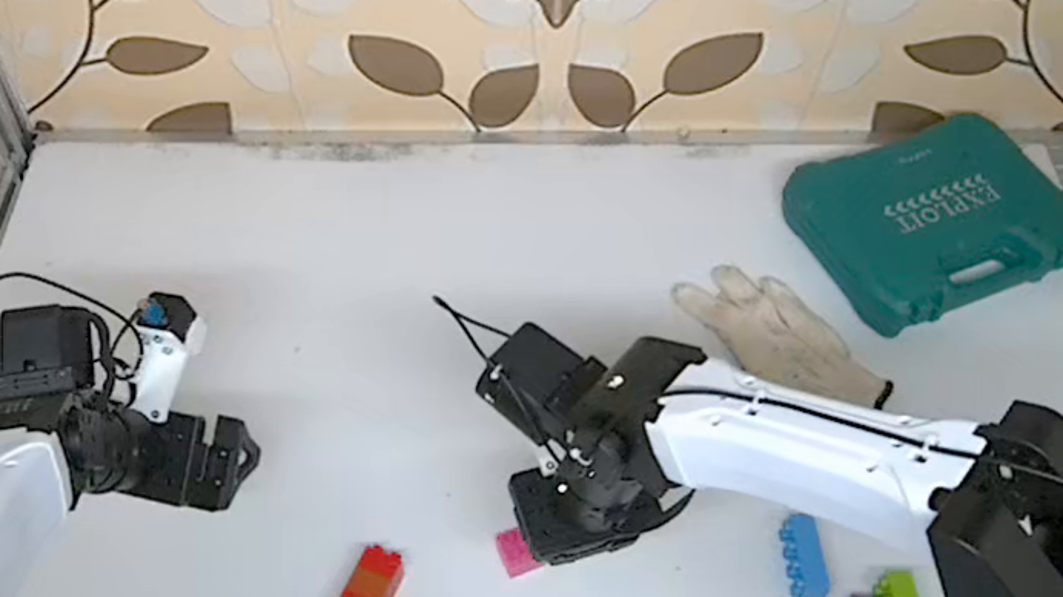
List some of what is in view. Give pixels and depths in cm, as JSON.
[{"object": "green plastic tool case", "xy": [911, 220], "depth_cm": 109.0}]
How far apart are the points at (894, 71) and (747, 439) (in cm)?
72.2
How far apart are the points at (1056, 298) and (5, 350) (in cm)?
92.7
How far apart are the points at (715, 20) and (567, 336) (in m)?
0.519
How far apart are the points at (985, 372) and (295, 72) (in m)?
0.745
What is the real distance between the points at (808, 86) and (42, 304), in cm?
82.6
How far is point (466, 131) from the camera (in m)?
1.257
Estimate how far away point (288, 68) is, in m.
1.191
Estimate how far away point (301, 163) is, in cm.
121.5
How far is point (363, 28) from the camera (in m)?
1.164
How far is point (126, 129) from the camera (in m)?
1.272
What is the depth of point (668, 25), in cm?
114.3
